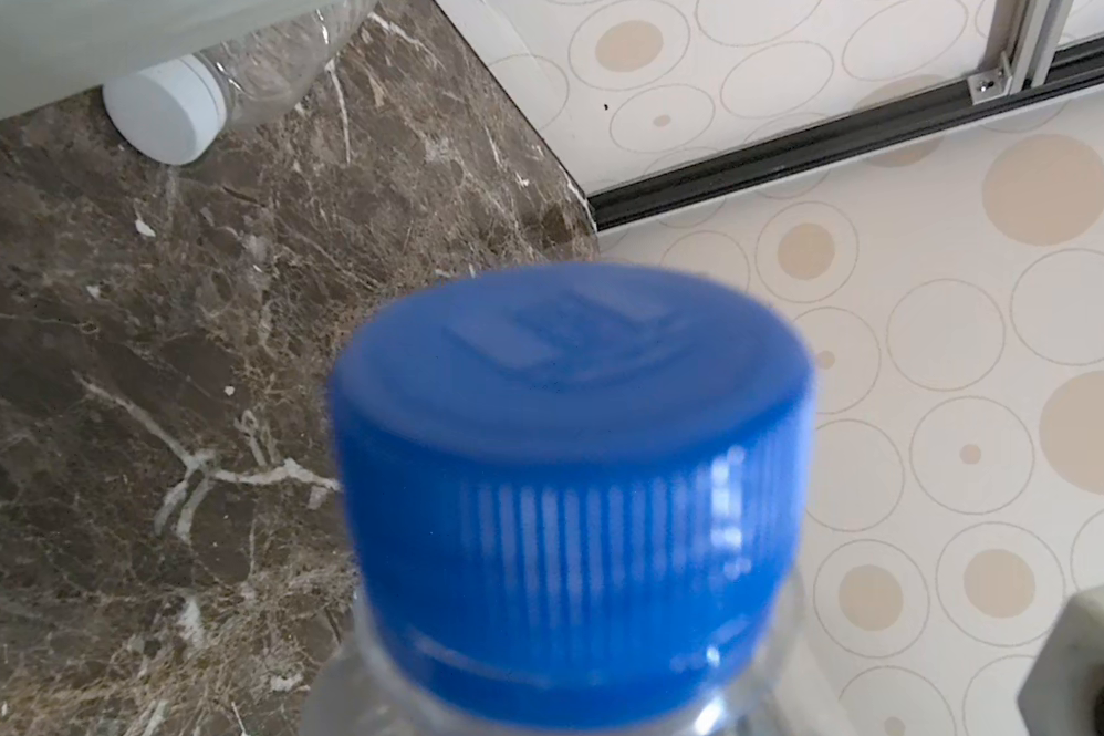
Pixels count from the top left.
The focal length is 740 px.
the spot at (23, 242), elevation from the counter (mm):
0
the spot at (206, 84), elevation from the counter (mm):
31
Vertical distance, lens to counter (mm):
203
